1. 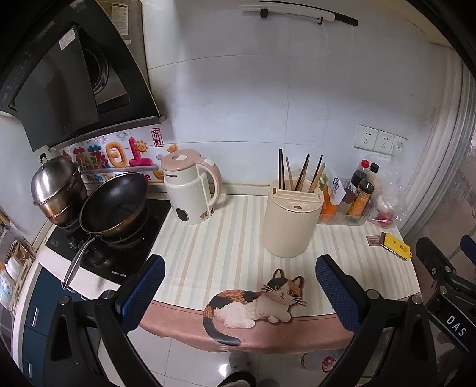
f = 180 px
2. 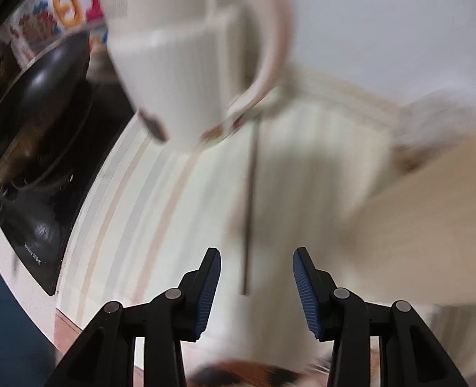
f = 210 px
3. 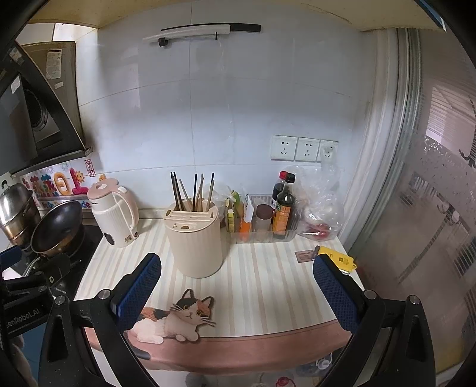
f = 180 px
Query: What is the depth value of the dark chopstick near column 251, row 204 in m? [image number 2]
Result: approximately 0.259 meters
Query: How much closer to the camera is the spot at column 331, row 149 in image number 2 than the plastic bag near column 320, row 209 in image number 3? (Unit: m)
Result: 0.306 meters
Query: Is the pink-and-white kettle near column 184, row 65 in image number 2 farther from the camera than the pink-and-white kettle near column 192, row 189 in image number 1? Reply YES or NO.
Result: NO
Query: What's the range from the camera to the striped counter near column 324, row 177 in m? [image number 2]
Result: approximately 0.272 meters
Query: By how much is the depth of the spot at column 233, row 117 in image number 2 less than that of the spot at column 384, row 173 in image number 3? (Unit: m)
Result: 0.234 meters
